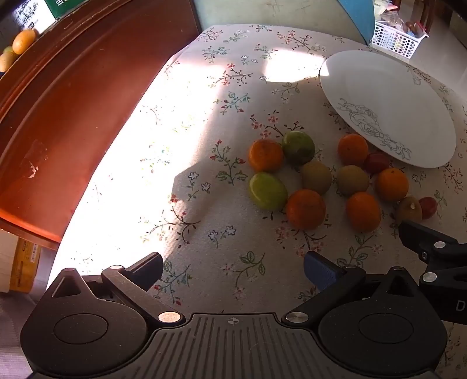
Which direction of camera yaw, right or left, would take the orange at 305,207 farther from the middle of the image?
left

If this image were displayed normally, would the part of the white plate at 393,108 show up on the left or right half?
right

